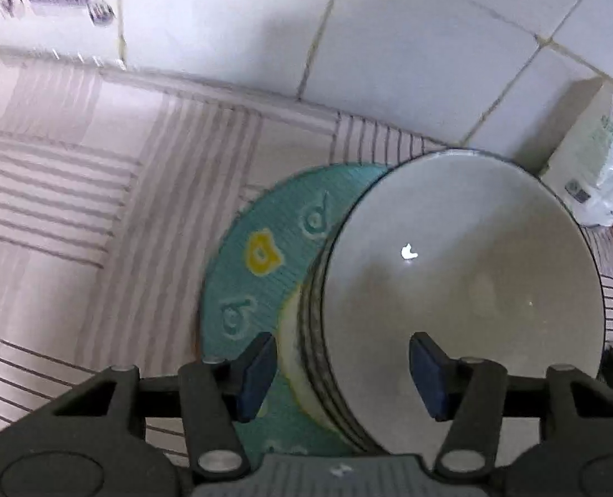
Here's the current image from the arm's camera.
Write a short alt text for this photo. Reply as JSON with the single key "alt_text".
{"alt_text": "A black gripper in front of a stack of pale, dark-rimmed dishes on a teal plate, on a striped cloth beside a tiled wall."}

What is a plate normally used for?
It is normally used for serving or holding food.

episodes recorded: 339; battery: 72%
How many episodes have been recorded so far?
339 episodes

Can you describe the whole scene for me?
A stack of pale, dark-rimmed dishes sits on a teal plate with yellow markings, on a light surface patterned with dark stripes. White tiles run along the back and a white packet stands at the right. The two fingers of a black gripper reach in from the bottom edge.

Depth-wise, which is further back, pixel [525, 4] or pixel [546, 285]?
pixel [525, 4]

